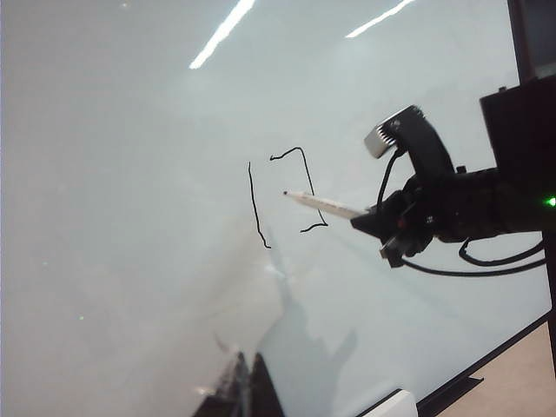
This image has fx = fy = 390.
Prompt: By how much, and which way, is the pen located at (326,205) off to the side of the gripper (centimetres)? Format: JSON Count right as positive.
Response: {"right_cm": 5.4}

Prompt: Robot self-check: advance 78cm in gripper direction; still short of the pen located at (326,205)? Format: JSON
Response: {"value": false}

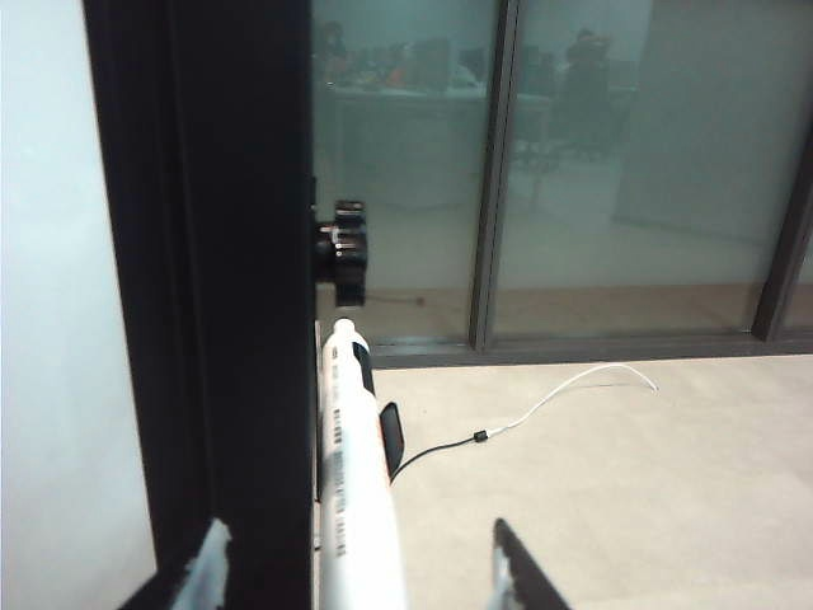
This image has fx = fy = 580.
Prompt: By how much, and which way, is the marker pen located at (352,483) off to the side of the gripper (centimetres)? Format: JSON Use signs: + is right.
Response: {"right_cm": -0.4}

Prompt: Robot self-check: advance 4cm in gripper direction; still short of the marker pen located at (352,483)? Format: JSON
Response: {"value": false}

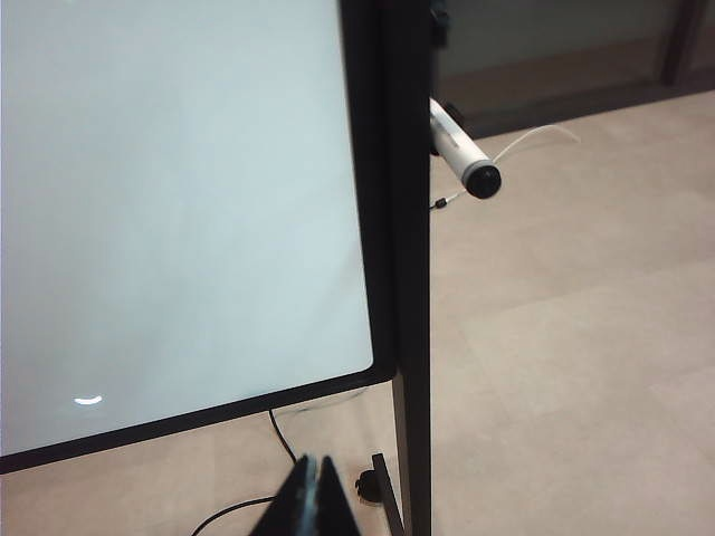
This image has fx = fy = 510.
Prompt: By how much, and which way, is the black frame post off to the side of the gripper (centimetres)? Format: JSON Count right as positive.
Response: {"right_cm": 2.7}

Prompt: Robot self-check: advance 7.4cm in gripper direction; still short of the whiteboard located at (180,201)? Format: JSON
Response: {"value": true}

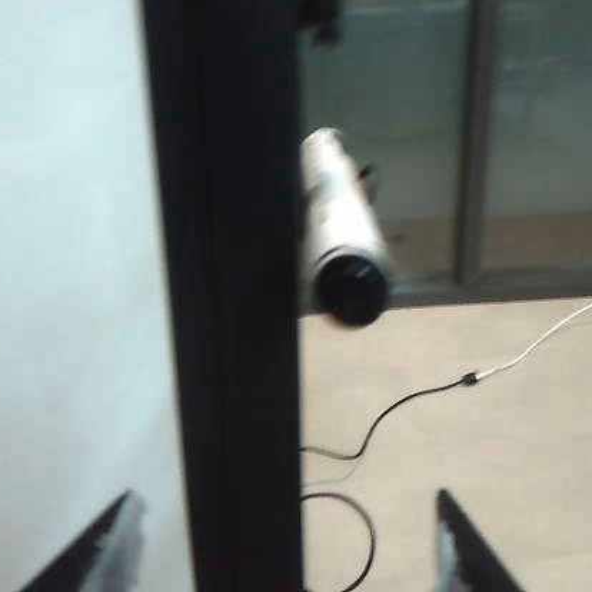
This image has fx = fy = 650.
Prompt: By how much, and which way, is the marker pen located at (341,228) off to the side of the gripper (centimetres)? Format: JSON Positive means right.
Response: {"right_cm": 0.6}

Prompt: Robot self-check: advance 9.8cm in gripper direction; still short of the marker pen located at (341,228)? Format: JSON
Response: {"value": false}

